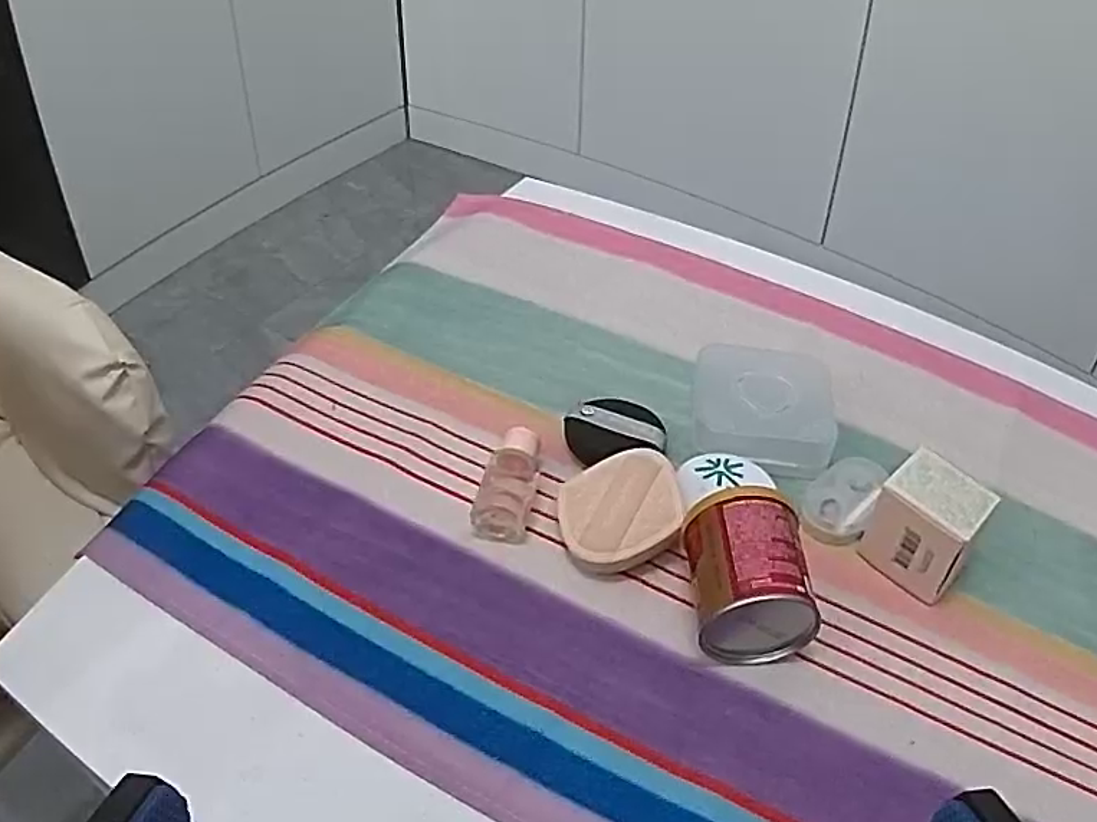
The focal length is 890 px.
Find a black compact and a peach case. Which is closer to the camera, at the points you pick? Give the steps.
Black compact: pixel (614, 428), depth ≈ 47.5 cm
Peach case: pixel (621, 510), depth ≈ 43.1 cm
Comparison: 43.1 < 47.5
Answer: peach case
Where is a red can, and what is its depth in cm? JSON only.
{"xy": [749, 565], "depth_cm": 37.3}
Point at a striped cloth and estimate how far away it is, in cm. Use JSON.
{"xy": [548, 635], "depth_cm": 41.1}
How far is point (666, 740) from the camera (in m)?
0.377
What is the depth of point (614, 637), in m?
0.411
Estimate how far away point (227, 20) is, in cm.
120.1
